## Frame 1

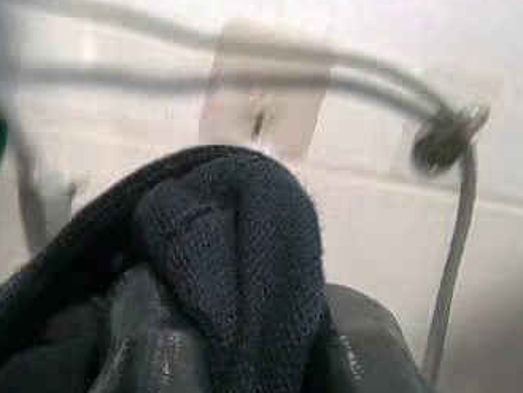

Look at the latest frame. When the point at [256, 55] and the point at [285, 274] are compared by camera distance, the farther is the point at [256, 55].
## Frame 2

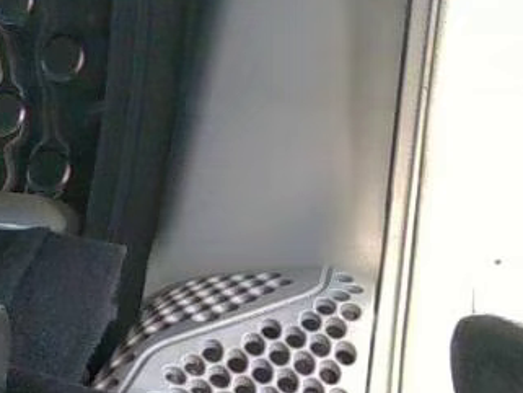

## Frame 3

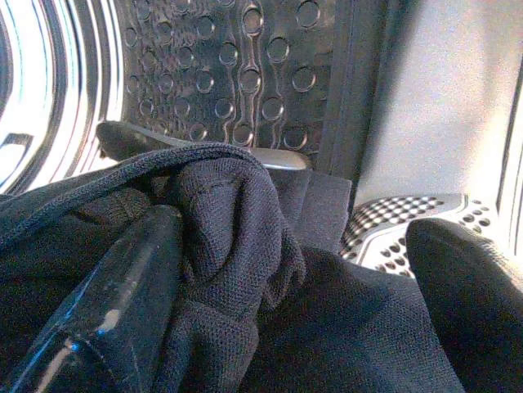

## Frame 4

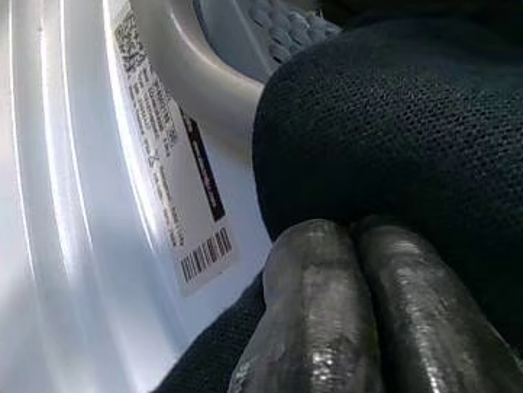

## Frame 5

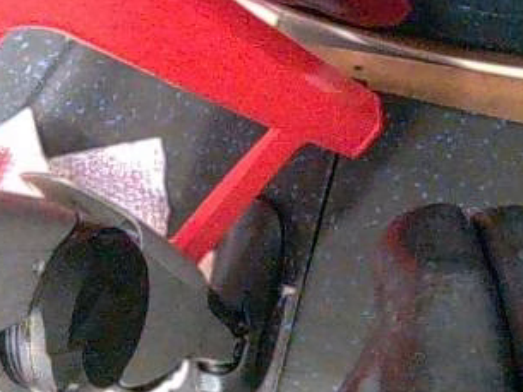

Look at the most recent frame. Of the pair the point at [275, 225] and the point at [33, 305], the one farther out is the point at [275, 225].
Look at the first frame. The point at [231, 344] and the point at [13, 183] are 40.1 cm apart.
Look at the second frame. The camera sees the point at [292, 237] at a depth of 19.5 cm.
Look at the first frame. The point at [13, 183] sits 43.9 cm from the camera.
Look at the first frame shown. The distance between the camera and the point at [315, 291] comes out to 8.2 cm.
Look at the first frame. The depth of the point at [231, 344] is 7.7 cm.
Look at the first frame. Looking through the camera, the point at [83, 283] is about 10.9 cm away.
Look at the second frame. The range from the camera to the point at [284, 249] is 19.5 cm.
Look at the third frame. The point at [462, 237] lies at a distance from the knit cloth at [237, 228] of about 5.5 cm.
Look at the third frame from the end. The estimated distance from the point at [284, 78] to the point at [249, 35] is 5.0 cm.
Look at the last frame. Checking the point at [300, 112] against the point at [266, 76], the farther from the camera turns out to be the point at [300, 112].
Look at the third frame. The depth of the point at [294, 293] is 9.6 cm.
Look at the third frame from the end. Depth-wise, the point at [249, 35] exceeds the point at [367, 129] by 7.7 cm.
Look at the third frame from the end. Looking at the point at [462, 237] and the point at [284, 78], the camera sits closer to the point at [462, 237].
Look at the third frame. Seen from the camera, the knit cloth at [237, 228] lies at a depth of 9.2 cm.
